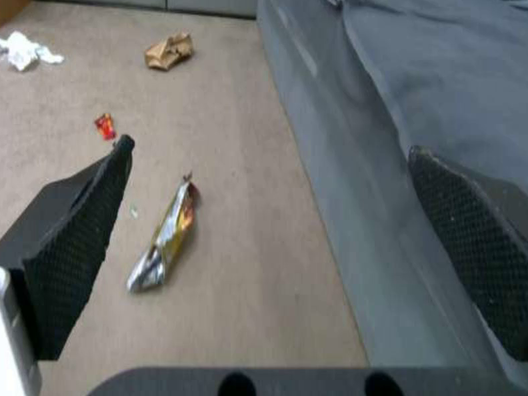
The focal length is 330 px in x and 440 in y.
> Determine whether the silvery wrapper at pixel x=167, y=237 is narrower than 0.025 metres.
no
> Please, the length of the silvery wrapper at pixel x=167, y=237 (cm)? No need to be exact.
19 centimetres
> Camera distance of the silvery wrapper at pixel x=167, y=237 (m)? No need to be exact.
0.52 metres
